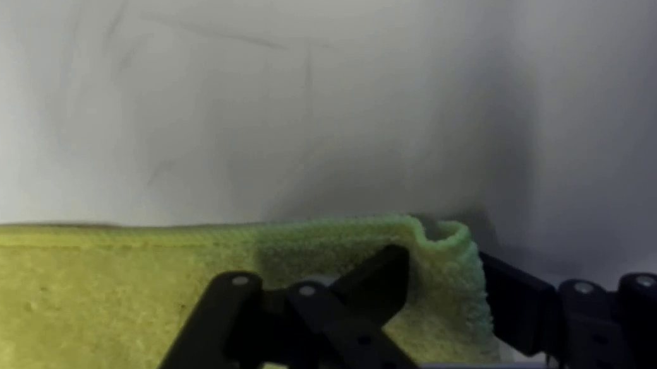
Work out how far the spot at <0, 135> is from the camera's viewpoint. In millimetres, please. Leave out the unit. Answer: 134
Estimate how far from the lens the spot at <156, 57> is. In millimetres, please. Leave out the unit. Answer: 129
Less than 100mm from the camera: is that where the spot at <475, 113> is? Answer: no
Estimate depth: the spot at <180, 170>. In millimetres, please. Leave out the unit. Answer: 141
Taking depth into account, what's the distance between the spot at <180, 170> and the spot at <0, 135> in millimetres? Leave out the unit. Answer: 50
